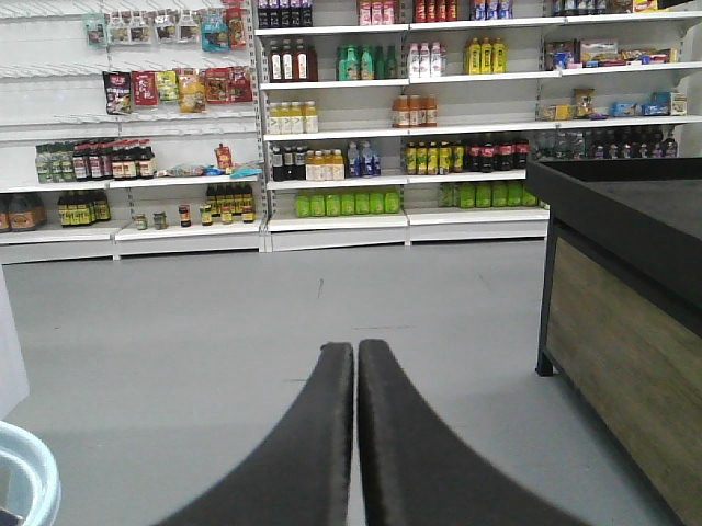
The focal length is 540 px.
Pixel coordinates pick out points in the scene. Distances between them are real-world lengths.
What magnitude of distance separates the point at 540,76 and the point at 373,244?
145.4 cm

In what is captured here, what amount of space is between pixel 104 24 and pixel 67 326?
199.4cm

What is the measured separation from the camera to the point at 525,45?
11.508ft

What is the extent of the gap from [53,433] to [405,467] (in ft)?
6.580

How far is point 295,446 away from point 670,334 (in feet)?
4.243

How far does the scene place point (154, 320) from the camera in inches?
100.71

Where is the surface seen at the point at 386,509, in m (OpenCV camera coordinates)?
(0.005, 0.034, 0.071)

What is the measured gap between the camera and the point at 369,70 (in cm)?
331.0

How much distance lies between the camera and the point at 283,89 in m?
3.551

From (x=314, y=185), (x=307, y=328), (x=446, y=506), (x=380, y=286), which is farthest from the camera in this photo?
(x=314, y=185)

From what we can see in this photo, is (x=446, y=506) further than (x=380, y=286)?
No

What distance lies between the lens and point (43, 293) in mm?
2971

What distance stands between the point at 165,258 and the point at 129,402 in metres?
1.699

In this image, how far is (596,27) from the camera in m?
3.462

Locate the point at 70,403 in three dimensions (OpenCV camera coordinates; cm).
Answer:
(-96.1, 54.9, 190.3)

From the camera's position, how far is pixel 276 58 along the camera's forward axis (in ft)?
10.664

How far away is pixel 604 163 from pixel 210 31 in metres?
2.654

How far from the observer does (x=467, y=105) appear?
362.3 centimetres

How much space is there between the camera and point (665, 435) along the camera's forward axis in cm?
120.1

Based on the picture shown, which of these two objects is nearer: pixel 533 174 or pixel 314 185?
pixel 533 174

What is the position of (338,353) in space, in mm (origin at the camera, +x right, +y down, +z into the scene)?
(-2, 22, 113)

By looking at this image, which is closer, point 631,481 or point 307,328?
point 631,481

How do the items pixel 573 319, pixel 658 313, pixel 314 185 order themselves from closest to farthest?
1. pixel 658 313
2. pixel 573 319
3. pixel 314 185
